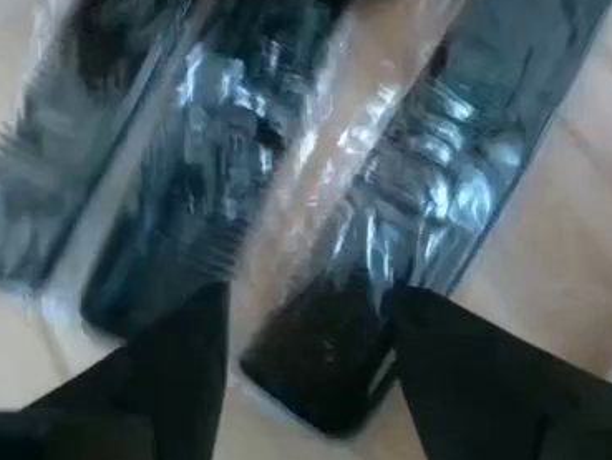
**How much distance separates the camera from the spot at pixel (546, 143) in centimetres?**
Approximately 11.7 cm

**How much distance separates the camera from the spot at pixel (272, 19) in centimetres?**
Approximately 12.1 cm

**How much distance separates the camera from the spot at pixel (549, 264) in centimetres?**
Approximately 11.4 cm

**How much distance separates the camera from the spot at pixel (388, 439) in centimetres?**
Approximately 11.0 cm

**How much distance separates the camera from the spot at pixel (40, 87) in centimetres?**
Approximately 12.4 cm

**How much distance separates the camera from the spot at pixel (601, 133) in centimetres?**
Approximately 11.7 cm

**What's the distance from my viewpoint to the spot at pixel (518, 329) in centimetres?**
Approximately 11.2 cm

**what is distance between the spot at pixel (40, 87) and the spot at pixel (549, 264)
(in centimetres)**
Approximately 12.1 cm

